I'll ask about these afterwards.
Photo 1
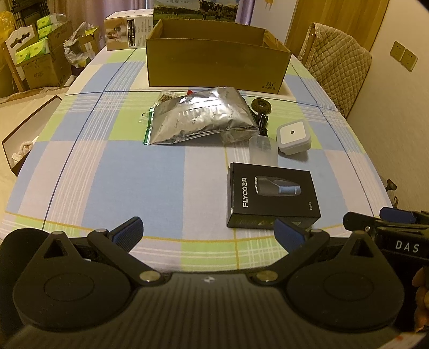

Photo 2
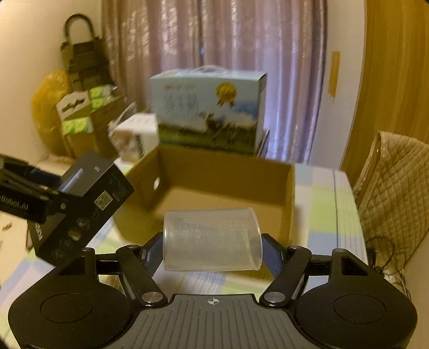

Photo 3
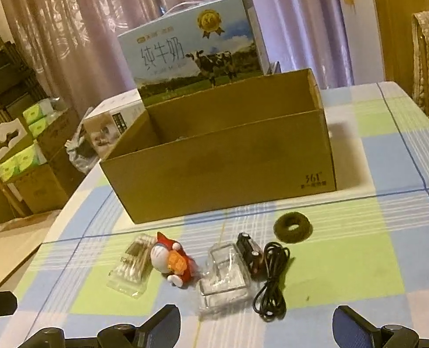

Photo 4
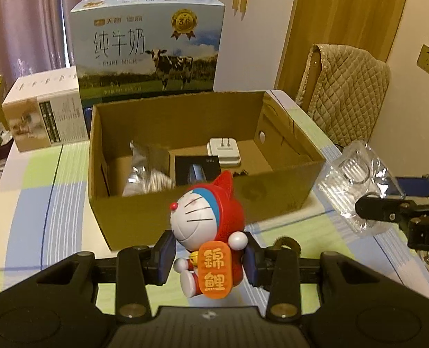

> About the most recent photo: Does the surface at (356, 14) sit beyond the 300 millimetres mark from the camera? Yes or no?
yes
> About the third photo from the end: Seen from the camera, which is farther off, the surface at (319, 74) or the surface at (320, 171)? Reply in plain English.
The surface at (319, 74).
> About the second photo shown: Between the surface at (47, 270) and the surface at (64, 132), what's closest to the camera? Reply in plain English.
The surface at (47, 270) sits closer.
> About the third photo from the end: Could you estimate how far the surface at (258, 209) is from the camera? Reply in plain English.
Close to 493 millimetres.
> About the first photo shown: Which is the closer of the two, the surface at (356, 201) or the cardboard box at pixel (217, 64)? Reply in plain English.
The closer one is the surface at (356, 201).
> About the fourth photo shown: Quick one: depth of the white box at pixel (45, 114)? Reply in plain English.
The white box at pixel (45, 114) sits about 435 millimetres away.
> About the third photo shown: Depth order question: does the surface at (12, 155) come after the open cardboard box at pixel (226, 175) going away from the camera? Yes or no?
yes
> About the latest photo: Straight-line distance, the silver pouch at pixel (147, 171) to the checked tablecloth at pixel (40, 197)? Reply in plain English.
Around 222 millimetres, point to point.
